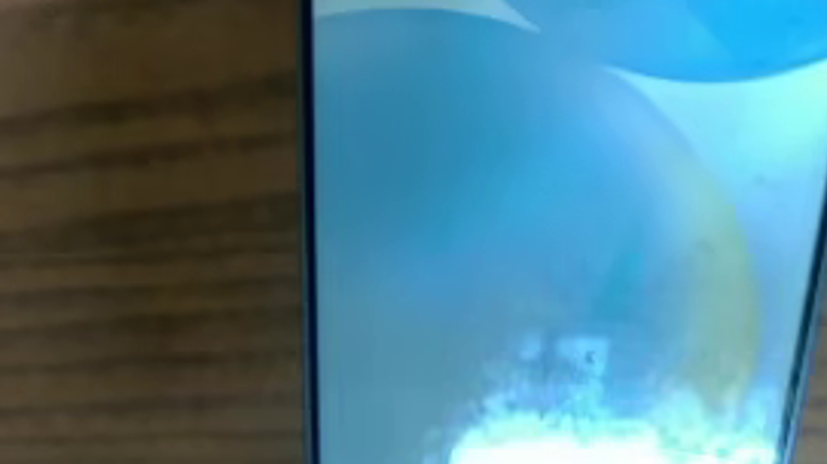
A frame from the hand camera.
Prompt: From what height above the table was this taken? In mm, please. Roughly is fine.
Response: The camera is 139 millimeters above the table.

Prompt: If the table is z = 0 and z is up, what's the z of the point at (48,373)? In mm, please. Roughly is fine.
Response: The point at (48,373) is 0 millimeters above the table.

